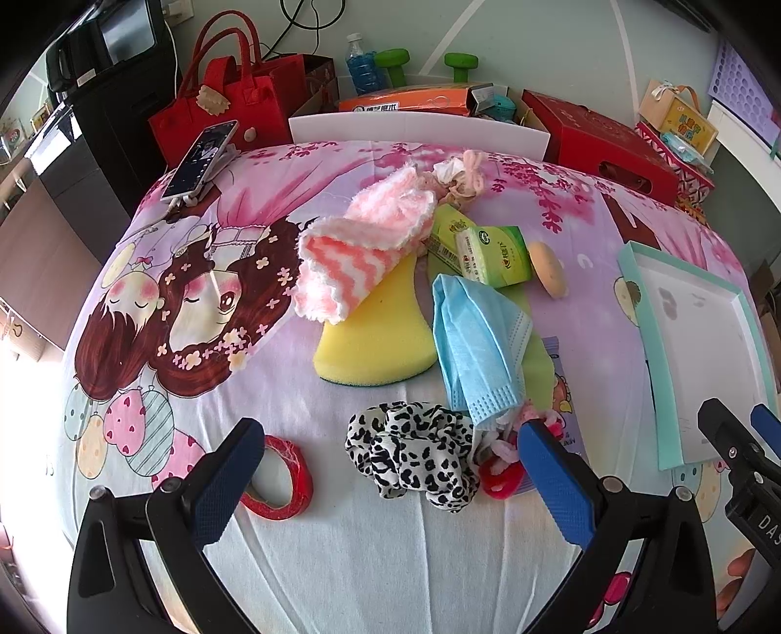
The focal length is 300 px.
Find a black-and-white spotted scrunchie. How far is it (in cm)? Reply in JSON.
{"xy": [402, 445], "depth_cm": 14.0}
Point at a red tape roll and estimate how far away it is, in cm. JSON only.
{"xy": [288, 452], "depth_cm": 16.5}
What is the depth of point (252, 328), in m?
0.222
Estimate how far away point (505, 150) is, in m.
0.372
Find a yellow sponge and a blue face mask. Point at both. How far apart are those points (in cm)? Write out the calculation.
Yellow sponge: at (383, 344), depth: about 17.9 cm
Blue face mask: at (481, 331), depth: about 15.4 cm
Difference in the image plane: about 5.2 cm
Depth difference = 17.9 - 15.4 = 2.5 cm
Straight-line distance = sqrt(difference in the image plane^2 + depth difference^2) = sqrt(5.2^2 + 2.5^2) = 5.8 cm
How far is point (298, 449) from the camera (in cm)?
17.4
